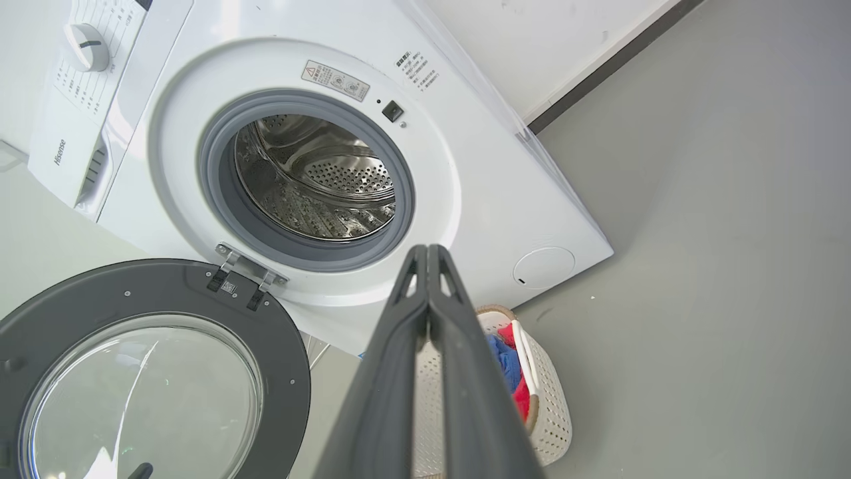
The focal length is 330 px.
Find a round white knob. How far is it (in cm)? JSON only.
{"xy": [87, 50], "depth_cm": 37.6}
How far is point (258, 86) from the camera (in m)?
0.420
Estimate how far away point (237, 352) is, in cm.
55.3
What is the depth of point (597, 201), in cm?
72.3
